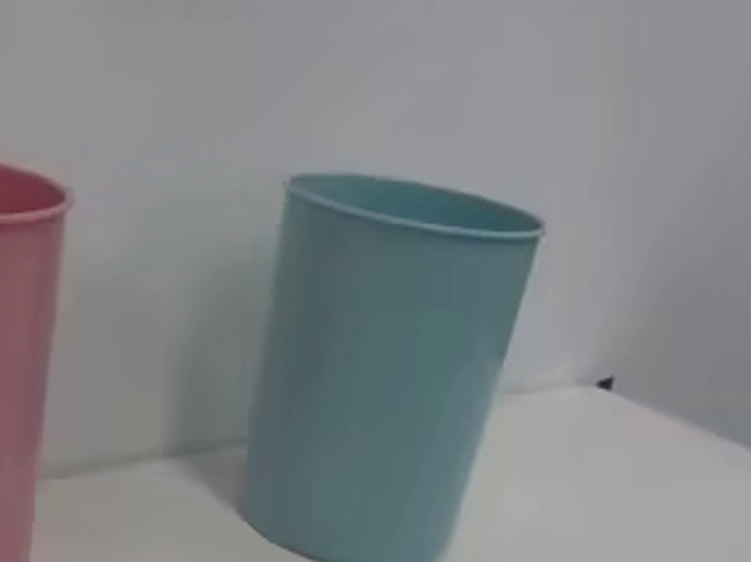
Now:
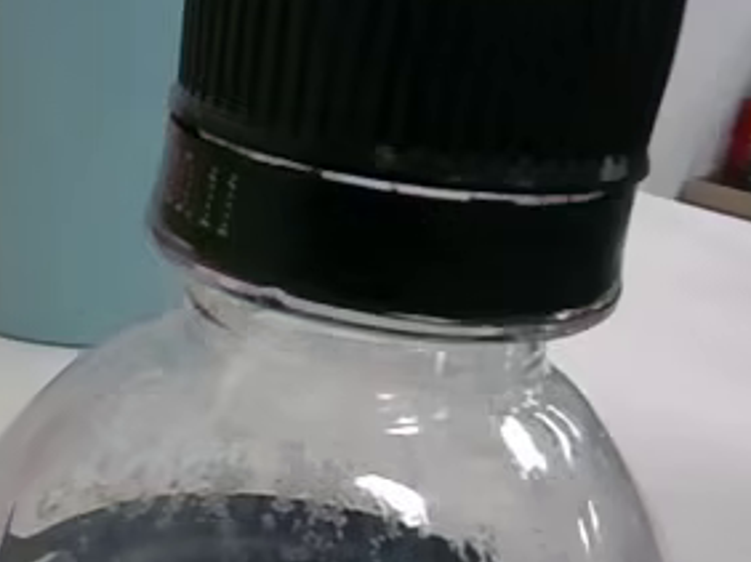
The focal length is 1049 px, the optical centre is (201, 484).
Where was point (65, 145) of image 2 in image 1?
[362, 446]
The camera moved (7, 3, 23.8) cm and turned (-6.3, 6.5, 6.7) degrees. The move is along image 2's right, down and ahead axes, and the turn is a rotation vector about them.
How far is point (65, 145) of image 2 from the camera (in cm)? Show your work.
In image 1: (362, 446)
Lens distortion: small
Without the rotation = (362, 446) rotated by (6.3, -6.5, -6.7) degrees = (231, 319)
Shift in y = 319 − 145 = 174 px
Pixels from centre = 319 − 484 = -165 px
Depth = (focal length × move down − pixels from centre × move ahead) ÷ shift = (1049 × 3 − (-165) × 23.8) ÷ 174 = (3147 − (-3927)) ÷ 174 = 7074 ÷ 174 = 40.7 cm
